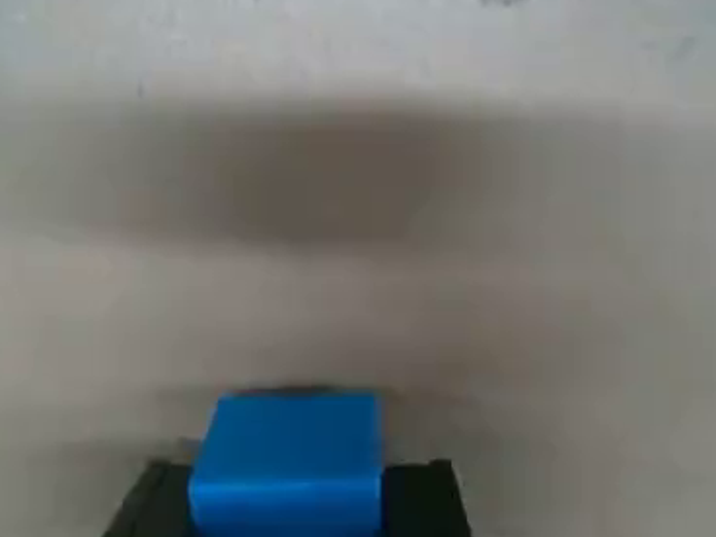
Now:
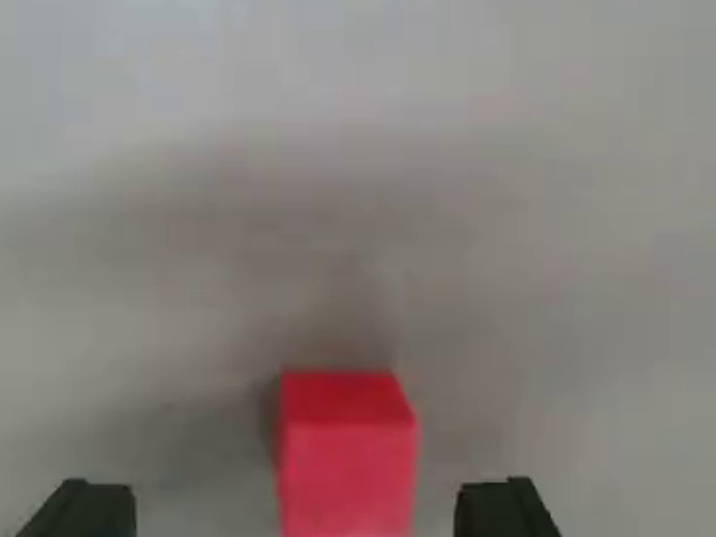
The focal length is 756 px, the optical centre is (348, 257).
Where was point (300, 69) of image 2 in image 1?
out of view
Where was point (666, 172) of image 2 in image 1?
out of view
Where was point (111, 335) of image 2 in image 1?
out of view
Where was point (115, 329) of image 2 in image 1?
out of view
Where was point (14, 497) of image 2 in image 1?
out of view
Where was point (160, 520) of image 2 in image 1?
out of view
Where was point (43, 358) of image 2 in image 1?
out of view
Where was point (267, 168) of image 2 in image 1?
out of view
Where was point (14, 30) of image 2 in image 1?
out of view
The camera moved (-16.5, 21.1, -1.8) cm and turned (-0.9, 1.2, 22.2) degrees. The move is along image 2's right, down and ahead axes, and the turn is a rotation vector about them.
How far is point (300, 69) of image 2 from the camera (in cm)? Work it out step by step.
Match in image 1: out of view, so can't triangulate
Depth by eye ≈ 20.3 cm
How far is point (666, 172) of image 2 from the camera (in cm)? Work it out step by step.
Match in image 1: out of view, so can't triangulate
Depth by eye ≈ 22.4 cm
